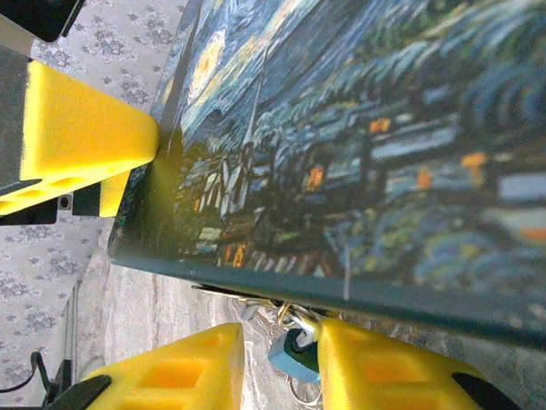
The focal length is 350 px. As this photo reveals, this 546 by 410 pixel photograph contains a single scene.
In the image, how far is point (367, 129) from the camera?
3.8 centimetres

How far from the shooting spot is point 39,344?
676mm

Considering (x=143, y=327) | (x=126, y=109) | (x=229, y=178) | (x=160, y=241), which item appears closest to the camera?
(x=229, y=178)

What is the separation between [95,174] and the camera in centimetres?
11.5

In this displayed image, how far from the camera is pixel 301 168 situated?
45 millimetres

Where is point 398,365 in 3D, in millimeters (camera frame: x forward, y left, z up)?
(71, -26, -33)

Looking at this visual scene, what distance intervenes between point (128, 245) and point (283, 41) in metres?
0.078

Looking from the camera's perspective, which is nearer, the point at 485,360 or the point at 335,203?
the point at 335,203

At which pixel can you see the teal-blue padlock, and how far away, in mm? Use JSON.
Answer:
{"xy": [299, 359], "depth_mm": 107}

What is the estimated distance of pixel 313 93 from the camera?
49 millimetres

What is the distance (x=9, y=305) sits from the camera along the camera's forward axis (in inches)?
24.95

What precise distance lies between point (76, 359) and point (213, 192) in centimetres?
51.2

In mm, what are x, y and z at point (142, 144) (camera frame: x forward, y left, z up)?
(118, 44, 20)

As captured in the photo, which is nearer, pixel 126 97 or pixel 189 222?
pixel 189 222

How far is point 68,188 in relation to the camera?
4.74 inches

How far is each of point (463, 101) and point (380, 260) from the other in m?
0.015

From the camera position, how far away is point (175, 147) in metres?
0.101
